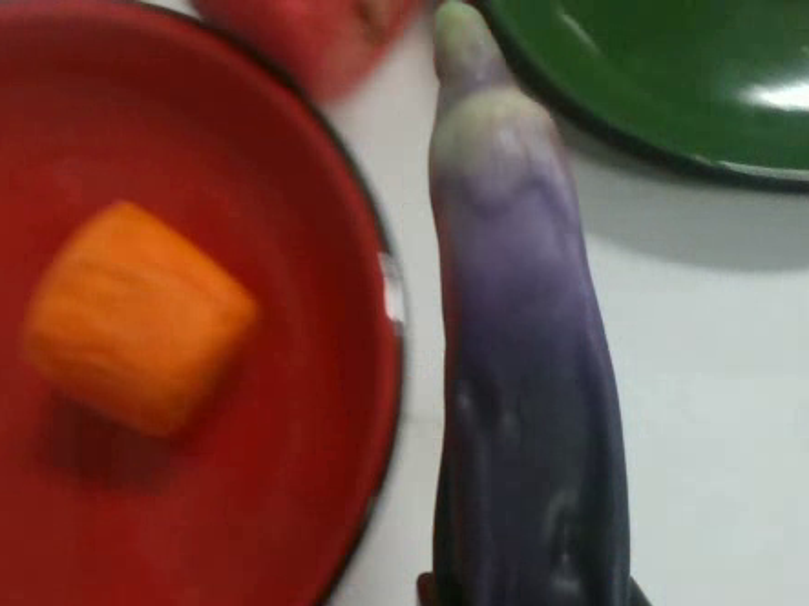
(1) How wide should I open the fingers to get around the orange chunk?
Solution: 52 mm
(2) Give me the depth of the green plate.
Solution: 334 mm
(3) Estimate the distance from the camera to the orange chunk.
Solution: 288 mm
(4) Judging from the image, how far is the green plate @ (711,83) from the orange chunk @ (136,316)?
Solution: 186 mm
